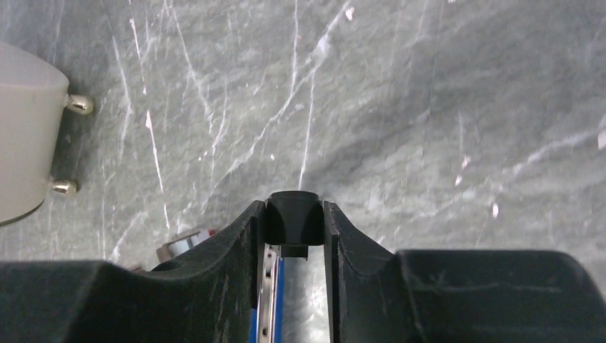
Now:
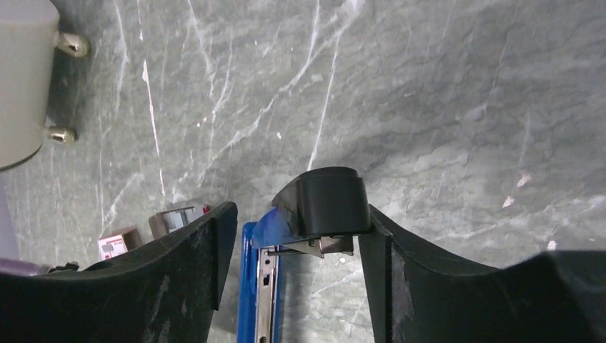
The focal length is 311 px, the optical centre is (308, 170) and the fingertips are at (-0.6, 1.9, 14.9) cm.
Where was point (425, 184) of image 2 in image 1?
[395, 177]
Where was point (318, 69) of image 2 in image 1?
[300, 100]
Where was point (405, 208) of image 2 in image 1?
[383, 199]
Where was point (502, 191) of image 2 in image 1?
[453, 172]
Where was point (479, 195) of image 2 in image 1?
[437, 178]
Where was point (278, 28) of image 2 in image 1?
[264, 72]
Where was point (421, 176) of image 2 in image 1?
[391, 172]
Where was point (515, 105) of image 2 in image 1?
[449, 107]
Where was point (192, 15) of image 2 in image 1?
[191, 69]
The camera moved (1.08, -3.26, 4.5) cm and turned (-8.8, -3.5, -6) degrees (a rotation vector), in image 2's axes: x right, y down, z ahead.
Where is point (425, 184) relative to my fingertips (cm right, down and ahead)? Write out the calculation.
Same point in image 1: (395, 177)
Lens distortion: small
With the camera's turn undone = (395, 177) rotated by (8.8, 3.5, 6) degrees = (418, 139)
Shift in y = 139 − 184 = -45 px
Pixels from centre = 139 − 170 = -31 px
Depth = (focal length × move down − pixels from centre × move ahead) ÷ shift = (311 × (-3.26) − (-31) × 4.5) ÷ (-45) = (-1013.86 − (-139.5)) ÷ (-45) = -874.36 ÷ (-45) = 19.4 cm
Right of the camera = (x − centre x) × depth ÷ focal length = (425 − 308) × 19.4 ÷ 311 = 7.3 cm
Down from the camera = (y − centre y) × depth ÷ focal length = (184 − 170) × 19.4 ÷ 311 = 0.9 cm
Offset = (right, down, depth) − fingertips = (7.3, 0.9, 19.4) − (-0.6, 1.9, 14.9) = (7.9, -1.0, 4.5) cm
If I closed now, would that point be between the fingertips? no
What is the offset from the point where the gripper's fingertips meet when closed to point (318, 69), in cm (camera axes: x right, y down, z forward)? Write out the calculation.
Same point in image 1: (300, 100)
Lens distortion: small
With the camera's turn undone = (300, 100) rotated by (8.8, 3.5, 6) degrees = (329, 48)
Shift in y = 48 − 69 = -21 px
Pixels from centre = 48 − 170 = -122 px
Depth = (focal length × move down − pixels from centre × move ahead) ÷ shift = (311 × (-3.26) − (-122) × 4.5) ÷ (-21) = (-1013.86 − (-549)) ÷ (-21) = -464.86 ÷ (-21) = 22.1 cm
Right of the camera = (x − centre x) × depth ÷ focal length = (318 − 308) × 22.1 ÷ 311 = 0.7 cm
Down from the camera = (y − centre y) × depth ÷ focal length = (69 − 170) × 22.1 ÷ 311 = -7.2 cm
Offset = (right, down, depth) − fingertips = (0.7, -7.2, 22.1) − (-0.6, 1.9, 14.9) = (1.3, -9.1, 7.2) cm
If I closed now, would that point be between the fingertips? no
